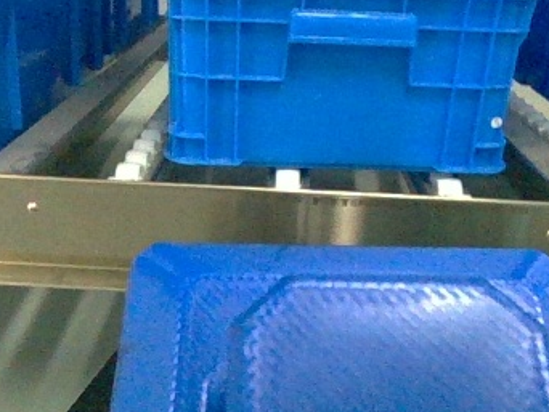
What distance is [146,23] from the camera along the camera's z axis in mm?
1229

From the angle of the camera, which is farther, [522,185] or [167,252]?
[522,185]

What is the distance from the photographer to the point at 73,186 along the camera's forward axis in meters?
0.503

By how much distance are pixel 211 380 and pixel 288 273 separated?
0.014 metres

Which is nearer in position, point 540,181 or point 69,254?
point 69,254

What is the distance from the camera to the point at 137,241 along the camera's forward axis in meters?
0.521

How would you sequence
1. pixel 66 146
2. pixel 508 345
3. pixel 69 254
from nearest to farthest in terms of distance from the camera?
pixel 508 345, pixel 69 254, pixel 66 146

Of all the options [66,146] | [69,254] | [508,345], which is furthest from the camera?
[66,146]

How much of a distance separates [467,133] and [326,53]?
148mm

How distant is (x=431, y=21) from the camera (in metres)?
0.532

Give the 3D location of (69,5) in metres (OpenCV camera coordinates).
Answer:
(-0.246, -0.242, 0.770)

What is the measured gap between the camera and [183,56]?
544 millimetres

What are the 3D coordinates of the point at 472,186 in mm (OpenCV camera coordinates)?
(194, -19, 635)

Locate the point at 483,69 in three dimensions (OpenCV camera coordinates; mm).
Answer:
(180, -117, 553)

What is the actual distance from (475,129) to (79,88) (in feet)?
1.649

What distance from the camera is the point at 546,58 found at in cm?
89.2

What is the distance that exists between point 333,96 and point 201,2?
13.7cm

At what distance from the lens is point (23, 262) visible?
53.4 centimetres

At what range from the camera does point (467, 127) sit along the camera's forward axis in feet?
1.891

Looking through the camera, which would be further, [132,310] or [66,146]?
[66,146]

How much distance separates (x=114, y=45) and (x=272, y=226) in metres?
0.628

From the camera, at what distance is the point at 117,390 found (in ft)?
0.225

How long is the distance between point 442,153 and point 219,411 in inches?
21.51
